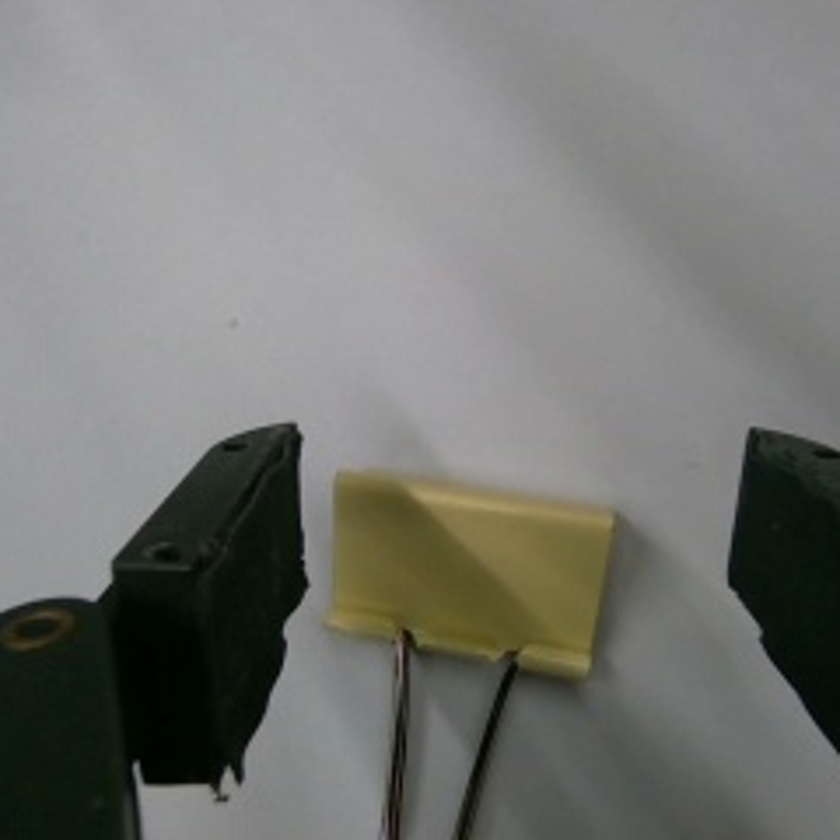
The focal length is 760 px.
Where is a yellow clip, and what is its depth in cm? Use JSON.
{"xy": [474, 565], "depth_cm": 11.7}
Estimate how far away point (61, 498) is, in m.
0.144
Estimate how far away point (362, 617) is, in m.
0.124
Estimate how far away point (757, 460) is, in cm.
9.1
